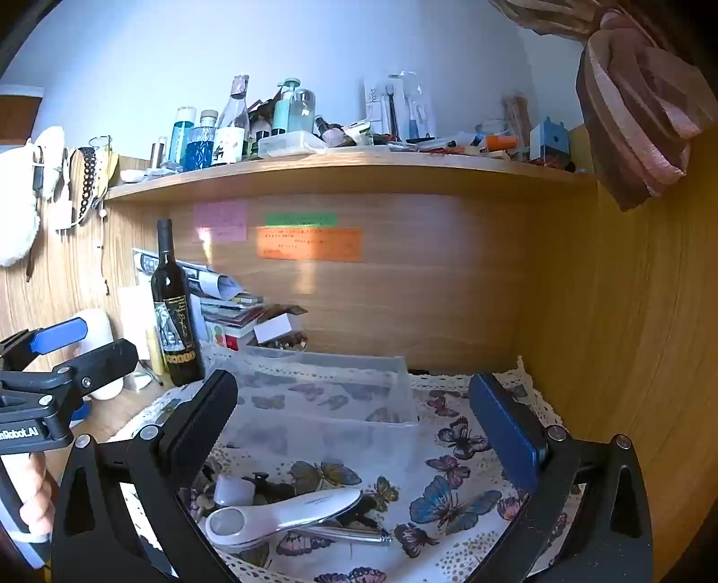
<question>Point (491,370) vs point (222,417): how much deeper into the scene is the first? No need to be exact. Spell it out.</question>
<answer>four hundred twenty-eight millimetres</answer>
<question>does point (334,474) sit further than 200 millimetres away from the lens
Answer yes or no.</question>
<answer>yes</answer>
<question>Is point (491,112) farther from the camera than point (218,463), or is it the other way around?</question>
<answer>point (491,112)</answer>
